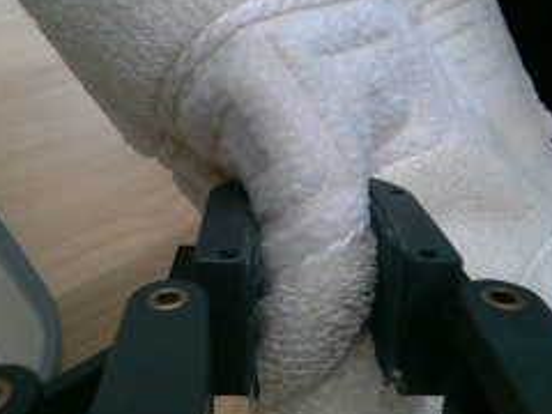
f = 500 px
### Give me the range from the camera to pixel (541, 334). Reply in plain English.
Seen from the camera, pixel (541, 334) lies at a depth of 2.5 in.

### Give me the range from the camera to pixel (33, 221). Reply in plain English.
Seen from the camera, pixel (33, 221) lies at a depth of 10.7 in.

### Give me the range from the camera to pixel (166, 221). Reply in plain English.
Seen from the camera, pixel (166, 221) lies at a depth of 11.7 in.

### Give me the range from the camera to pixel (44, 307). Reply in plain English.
Seen from the camera, pixel (44, 307) lies at a depth of 5.8 in.

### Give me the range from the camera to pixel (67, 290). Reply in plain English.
Seen from the camera, pixel (67, 290) lies at a depth of 9.9 in.

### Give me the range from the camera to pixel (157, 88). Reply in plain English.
Seen from the camera, pixel (157, 88) lies at a depth of 3.6 in.

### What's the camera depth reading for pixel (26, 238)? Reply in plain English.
The photo places pixel (26, 238) at a depth of 10.4 in.

